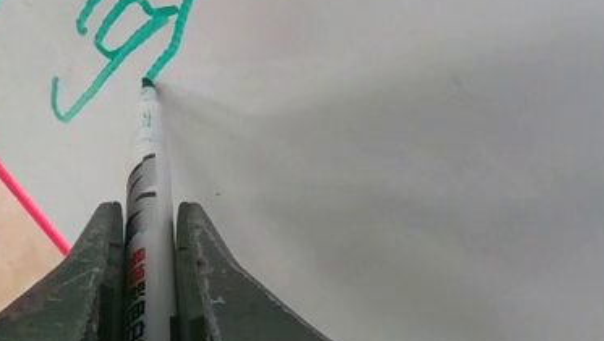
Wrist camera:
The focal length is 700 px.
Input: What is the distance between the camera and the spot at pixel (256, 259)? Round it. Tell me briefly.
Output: 0.20 metres.
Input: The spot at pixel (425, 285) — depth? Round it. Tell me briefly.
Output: About 0.18 metres from the camera.
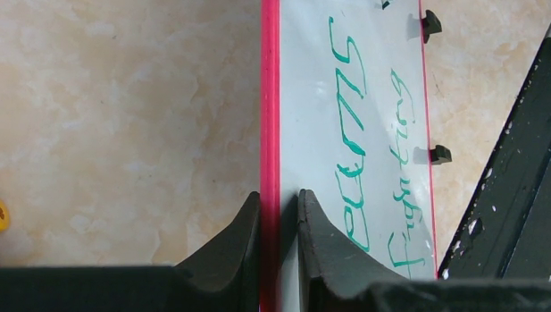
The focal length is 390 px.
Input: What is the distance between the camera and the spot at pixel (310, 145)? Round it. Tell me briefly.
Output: 0.16 metres.
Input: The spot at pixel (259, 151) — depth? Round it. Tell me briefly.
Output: About 0.38 metres from the camera.
